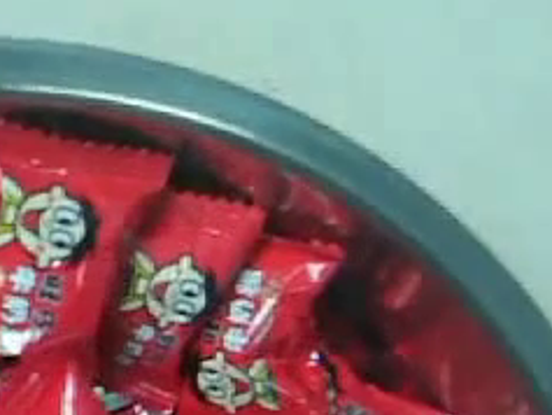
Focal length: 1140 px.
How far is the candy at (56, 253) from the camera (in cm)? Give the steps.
True size ~ 3.2 cm
Edges: (37, 348), (80, 142)
Size in the image = sqrt((80 - 37)**2 + (348 - 142)**2) = 210 px
Distance = focal length * true size / size in the image = 1140 * 3.2 / 210 = 17.4 cm
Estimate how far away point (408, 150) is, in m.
0.214
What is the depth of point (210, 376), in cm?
19.6
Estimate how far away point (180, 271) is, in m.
0.186
